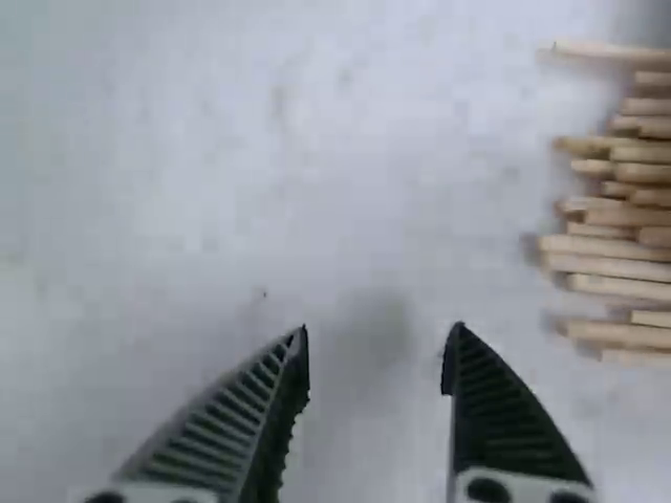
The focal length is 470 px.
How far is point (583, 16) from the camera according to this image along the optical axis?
162 mm

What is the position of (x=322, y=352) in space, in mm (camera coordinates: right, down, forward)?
(-5, 35, 159)

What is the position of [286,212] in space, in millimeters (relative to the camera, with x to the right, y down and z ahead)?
(-18, -13, 168)

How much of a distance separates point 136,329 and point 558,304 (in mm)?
142

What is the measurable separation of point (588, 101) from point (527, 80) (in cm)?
2.1

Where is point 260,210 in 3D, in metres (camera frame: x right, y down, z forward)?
(-0.027, -0.014, 0.169)

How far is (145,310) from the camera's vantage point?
16.8 cm

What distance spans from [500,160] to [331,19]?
0.268 ft

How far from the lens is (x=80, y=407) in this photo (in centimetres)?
16.5

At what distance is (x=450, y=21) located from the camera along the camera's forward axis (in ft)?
0.557

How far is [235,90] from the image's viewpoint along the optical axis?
178 millimetres

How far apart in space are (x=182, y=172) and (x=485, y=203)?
10.9 cm

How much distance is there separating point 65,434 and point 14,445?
19mm

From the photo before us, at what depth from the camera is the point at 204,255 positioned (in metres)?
0.169

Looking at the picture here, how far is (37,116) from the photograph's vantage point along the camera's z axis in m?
0.187

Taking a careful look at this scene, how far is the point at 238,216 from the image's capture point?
17.0 centimetres

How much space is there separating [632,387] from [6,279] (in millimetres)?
213

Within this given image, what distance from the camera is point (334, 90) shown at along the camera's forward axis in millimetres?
173
